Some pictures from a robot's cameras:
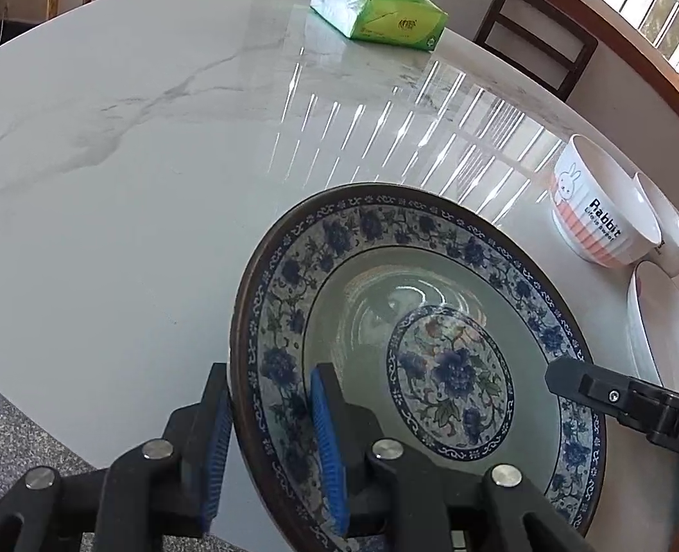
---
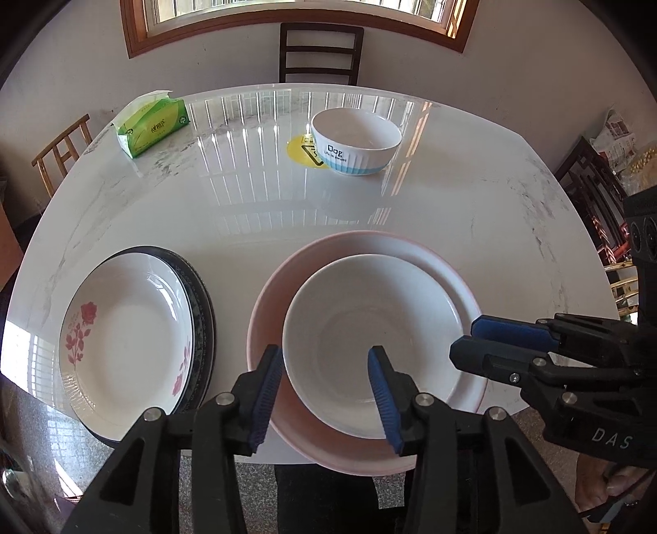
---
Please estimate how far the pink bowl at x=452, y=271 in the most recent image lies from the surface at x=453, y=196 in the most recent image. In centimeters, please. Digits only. 21.8
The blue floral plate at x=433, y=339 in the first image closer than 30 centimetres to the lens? Yes.
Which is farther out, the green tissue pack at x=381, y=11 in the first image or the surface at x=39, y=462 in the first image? surface at x=39, y=462 in the first image
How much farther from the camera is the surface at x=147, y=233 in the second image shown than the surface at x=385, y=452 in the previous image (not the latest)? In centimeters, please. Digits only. 17.0
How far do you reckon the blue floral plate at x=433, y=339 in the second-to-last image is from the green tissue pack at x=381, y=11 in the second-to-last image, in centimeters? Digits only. 34.5
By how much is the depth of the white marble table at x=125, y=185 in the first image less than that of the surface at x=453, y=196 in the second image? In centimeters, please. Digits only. 14.1
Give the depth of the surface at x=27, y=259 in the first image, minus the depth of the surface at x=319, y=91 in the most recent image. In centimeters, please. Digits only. -31.2
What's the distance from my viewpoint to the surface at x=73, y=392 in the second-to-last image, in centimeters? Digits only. 11.7
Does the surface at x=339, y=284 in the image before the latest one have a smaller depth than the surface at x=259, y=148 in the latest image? Yes.
